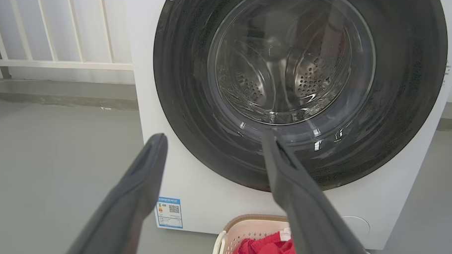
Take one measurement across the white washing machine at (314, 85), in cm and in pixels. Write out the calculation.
Actual span ≈ 53.8 cm
Edges: (136, 85), (451, 85)
Span in the image = 451 - 136 = 315 px
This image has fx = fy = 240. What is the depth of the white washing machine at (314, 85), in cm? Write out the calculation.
Depth = focal length * actual span / span in the image = 240 * 53.8 / 315 = 41.0 cm
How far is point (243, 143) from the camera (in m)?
0.461
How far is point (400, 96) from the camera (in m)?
0.368
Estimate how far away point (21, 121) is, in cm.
115.2
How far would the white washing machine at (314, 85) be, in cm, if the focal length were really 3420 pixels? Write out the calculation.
Depth = focal length * actual span / span in the image = 3420 * 53.8 / 315 = 584.1 cm
